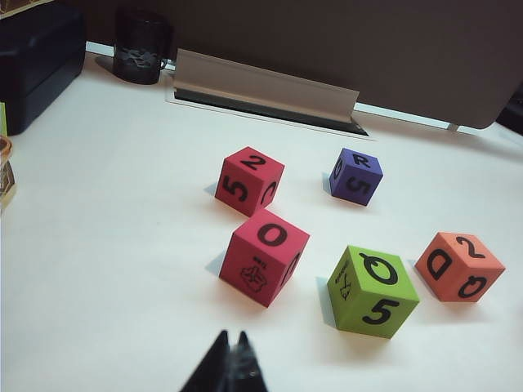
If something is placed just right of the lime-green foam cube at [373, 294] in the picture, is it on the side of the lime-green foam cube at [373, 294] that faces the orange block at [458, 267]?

yes

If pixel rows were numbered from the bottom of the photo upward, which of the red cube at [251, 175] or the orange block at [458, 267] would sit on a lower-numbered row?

the orange block

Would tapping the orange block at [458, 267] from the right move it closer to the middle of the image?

yes

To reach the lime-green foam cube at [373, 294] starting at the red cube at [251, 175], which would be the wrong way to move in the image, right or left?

left

